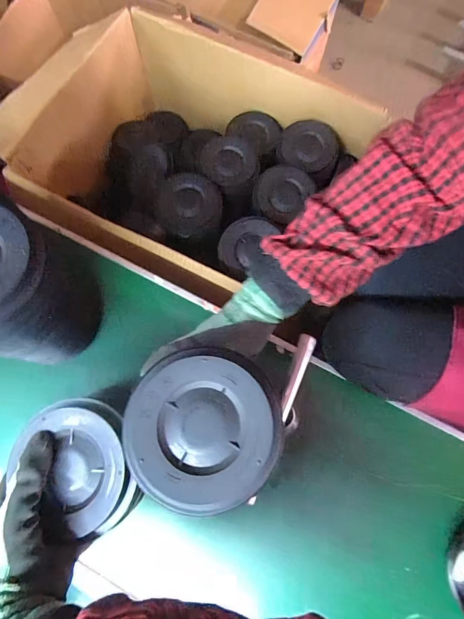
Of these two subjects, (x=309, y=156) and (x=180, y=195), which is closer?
(x=180, y=195)

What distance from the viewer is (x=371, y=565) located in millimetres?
417

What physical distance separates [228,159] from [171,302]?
33.4 cm

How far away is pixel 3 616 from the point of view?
229 mm

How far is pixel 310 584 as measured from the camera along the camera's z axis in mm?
409

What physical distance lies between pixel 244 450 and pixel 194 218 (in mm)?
452

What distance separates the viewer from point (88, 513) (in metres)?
0.293

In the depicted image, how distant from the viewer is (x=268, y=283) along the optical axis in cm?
32.6

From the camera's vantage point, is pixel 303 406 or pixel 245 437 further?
pixel 303 406

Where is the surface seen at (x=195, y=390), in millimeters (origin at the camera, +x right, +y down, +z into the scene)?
(-30, 66, 276)

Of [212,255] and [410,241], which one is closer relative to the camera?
[410,241]

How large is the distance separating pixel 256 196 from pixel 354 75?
144.7 cm

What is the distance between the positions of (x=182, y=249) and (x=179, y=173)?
0.141 meters

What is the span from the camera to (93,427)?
30.9 centimetres

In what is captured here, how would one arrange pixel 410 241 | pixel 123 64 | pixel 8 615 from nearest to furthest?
pixel 8 615 → pixel 410 241 → pixel 123 64

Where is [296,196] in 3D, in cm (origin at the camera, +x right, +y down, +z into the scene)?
(12.0, -21.1, 63.8)

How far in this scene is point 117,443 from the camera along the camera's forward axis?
0.983 feet

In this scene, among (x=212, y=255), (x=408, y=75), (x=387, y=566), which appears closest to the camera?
(x=387, y=566)

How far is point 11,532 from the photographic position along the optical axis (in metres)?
0.259

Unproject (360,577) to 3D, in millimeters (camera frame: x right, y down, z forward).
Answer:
(155, 324, 412)

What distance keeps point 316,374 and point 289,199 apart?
335 millimetres

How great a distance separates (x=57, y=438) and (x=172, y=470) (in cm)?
12.8

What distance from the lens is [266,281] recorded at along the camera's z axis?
326mm
